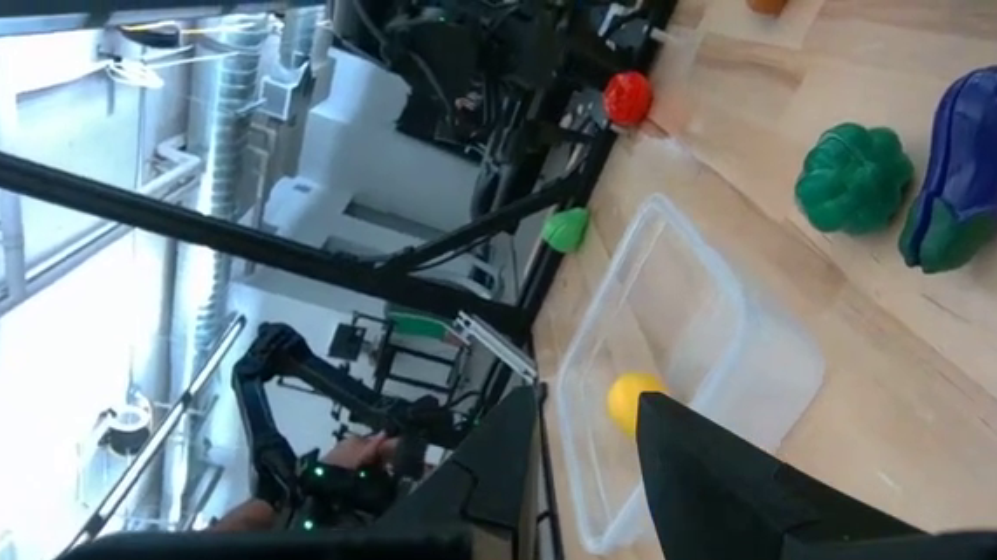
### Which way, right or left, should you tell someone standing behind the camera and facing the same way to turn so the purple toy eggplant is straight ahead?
right

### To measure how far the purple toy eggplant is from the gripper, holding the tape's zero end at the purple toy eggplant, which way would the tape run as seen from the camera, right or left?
left

